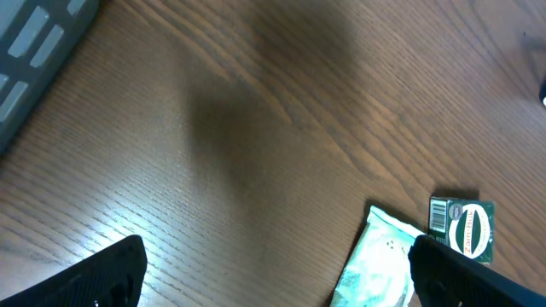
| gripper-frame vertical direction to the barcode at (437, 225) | down |
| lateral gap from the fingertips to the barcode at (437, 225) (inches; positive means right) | 6.5 |
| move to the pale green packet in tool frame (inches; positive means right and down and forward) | 3.5, 5.3, 3.7 |
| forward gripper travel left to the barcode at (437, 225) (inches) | 5.8 |
